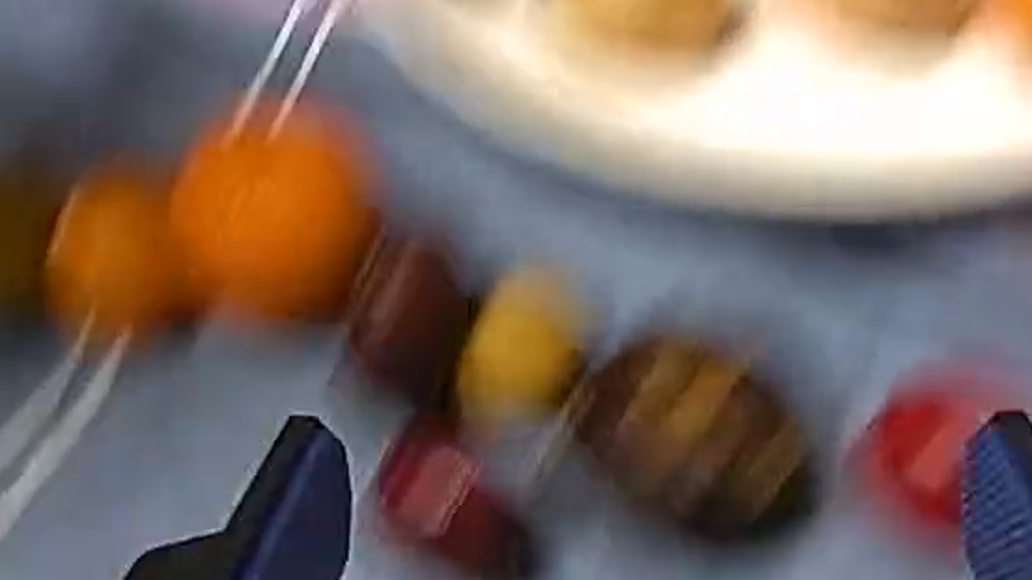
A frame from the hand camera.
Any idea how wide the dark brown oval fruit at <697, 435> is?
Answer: About 3.1 centimeters.
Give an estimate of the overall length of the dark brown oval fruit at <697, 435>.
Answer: About 4.5 centimeters.
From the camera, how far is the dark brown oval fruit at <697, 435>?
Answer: About 19.0 centimeters.
